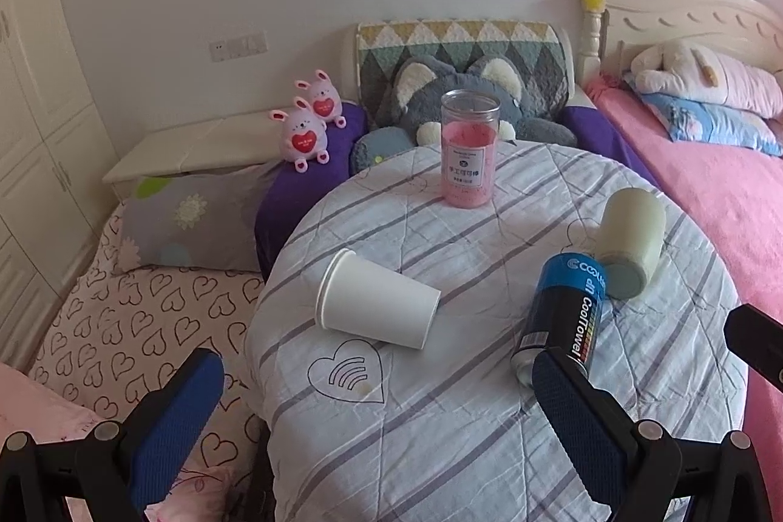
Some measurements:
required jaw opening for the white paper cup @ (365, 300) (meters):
0.06
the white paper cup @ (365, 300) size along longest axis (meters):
0.09
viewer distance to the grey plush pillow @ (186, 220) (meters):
1.03
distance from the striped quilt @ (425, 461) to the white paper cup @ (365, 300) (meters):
0.14
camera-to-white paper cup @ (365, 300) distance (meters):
0.30
